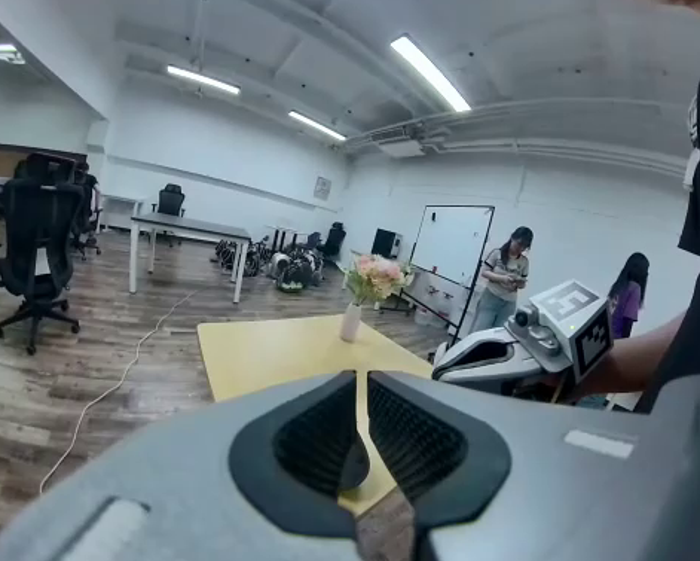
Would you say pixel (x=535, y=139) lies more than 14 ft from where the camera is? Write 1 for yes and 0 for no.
0
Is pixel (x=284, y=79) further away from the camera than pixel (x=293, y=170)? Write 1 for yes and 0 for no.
0
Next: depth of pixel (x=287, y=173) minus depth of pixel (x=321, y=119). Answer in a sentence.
Taking pixel (x=321, y=119) as the reference, pixel (x=287, y=173) is farther away by 3.3 ft.
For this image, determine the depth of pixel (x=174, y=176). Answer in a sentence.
In this image, the depth of pixel (x=174, y=176) is roughly 12.2 ft.
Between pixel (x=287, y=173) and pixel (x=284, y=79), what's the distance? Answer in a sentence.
Going straight from pixel (x=287, y=173) to pixel (x=284, y=79) covers 7.2 ft.
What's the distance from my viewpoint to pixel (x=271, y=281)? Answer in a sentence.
In this image, the depth of pixel (x=271, y=281) is roughly 11.4 ft.
